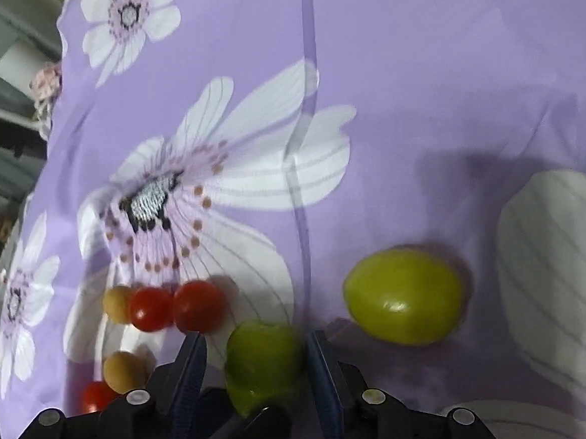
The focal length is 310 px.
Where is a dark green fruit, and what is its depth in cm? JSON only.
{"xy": [263, 364], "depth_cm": 10.6}
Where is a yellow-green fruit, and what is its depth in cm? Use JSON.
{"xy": [406, 297], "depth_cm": 9.1}
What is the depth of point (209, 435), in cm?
12.1
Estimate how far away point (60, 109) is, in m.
0.465
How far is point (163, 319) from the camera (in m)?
0.164
